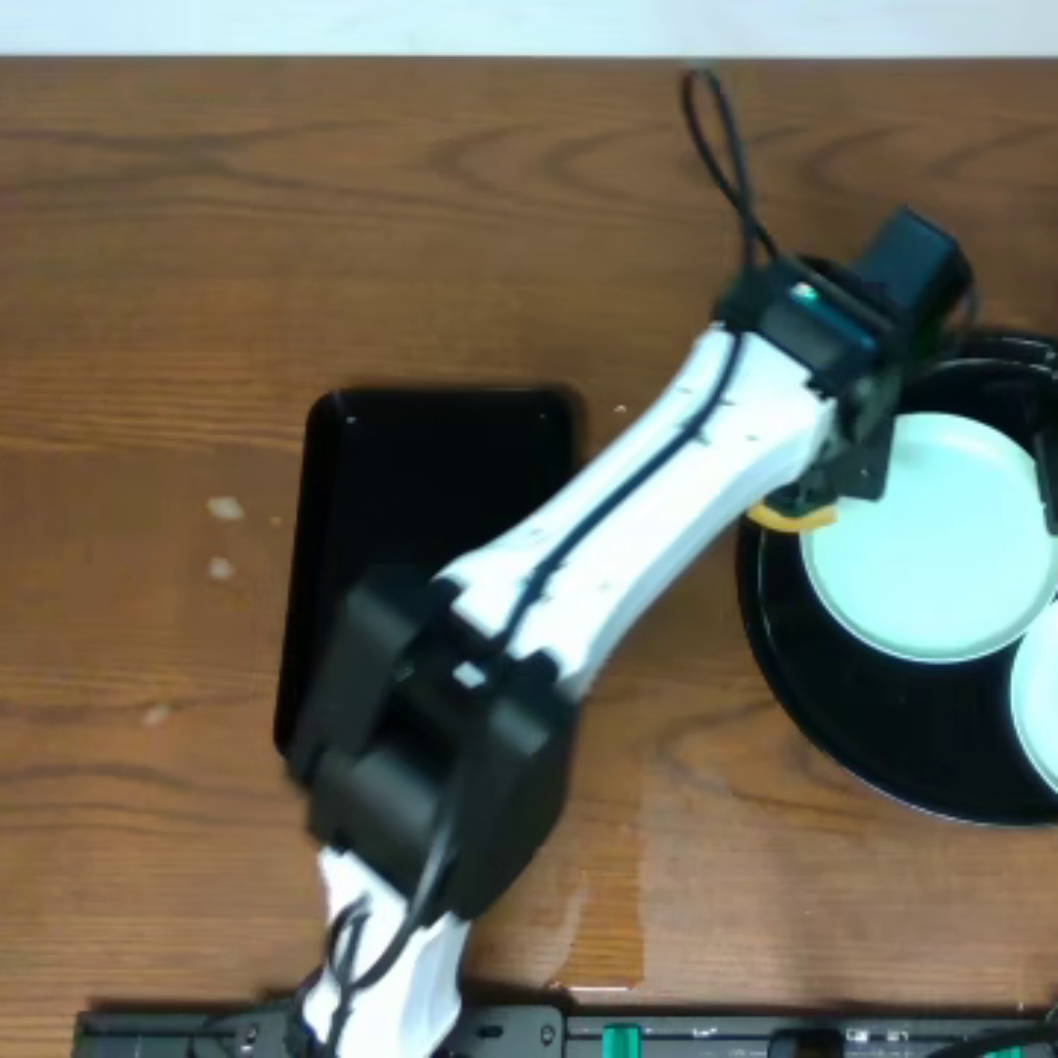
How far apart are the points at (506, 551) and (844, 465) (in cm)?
30.0
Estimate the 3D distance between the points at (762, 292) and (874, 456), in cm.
19.7
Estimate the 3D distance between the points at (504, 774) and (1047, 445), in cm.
47.8
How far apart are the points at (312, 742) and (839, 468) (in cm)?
35.1
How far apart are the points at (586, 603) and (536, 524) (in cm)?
3.8
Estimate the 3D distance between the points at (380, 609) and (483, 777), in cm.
6.8
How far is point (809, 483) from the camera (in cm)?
74.8
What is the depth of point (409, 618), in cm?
46.7
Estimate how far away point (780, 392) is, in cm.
54.7
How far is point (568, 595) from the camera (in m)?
0.484
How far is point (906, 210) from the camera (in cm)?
63.8
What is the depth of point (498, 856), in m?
0.491
